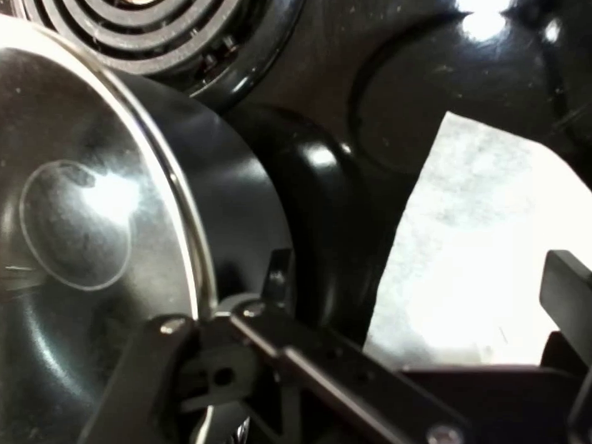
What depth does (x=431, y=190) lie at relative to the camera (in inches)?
7.78

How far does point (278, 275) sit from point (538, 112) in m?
0.13

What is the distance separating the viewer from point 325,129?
0.21m

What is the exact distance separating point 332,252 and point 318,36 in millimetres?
101

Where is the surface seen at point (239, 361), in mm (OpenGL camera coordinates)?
(-14, -34, -114)

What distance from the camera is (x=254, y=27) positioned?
216mm

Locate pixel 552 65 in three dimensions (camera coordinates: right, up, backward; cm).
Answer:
(10.2, 6.2, -17.4)

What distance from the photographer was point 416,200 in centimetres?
20.1

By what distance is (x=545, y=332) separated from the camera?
182 mm

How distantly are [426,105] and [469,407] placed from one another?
0.14 metres

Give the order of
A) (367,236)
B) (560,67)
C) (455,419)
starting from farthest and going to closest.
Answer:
(367,236), (560,67), (455,419)

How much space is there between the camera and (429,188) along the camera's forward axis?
19.8 centimetres

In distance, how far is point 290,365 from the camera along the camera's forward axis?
0.09 meters

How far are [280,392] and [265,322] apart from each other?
1.8 cm

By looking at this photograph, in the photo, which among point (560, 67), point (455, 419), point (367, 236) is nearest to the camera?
point (455, 419)

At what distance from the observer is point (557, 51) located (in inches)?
6.82

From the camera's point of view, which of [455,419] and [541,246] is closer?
[455,419]

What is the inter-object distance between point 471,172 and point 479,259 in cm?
3.7

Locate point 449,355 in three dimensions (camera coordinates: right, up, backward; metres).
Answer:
(0.068, -0.059, -0.198)

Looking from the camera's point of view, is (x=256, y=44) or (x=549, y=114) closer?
(x=549, y=114)

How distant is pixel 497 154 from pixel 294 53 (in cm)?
10.4

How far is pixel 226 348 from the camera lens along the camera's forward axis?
4.43 inches

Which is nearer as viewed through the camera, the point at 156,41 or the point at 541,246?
the point at 541,246
